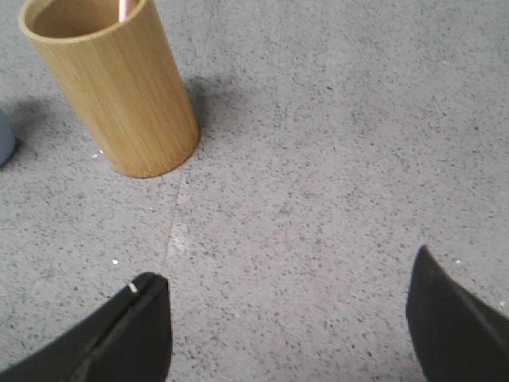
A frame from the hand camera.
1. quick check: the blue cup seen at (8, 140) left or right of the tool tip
Going by the photo, left.
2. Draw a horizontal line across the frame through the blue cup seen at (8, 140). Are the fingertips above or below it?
In the frame, the fingertips are below the blue cup seen at (8, 140).
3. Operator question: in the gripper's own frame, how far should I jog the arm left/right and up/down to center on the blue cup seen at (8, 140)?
It's 0.235 m left and 0.031 m down in the gripper's frame.
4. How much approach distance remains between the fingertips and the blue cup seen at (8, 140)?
The blue cup seen at (8, 140): 0.268 m.
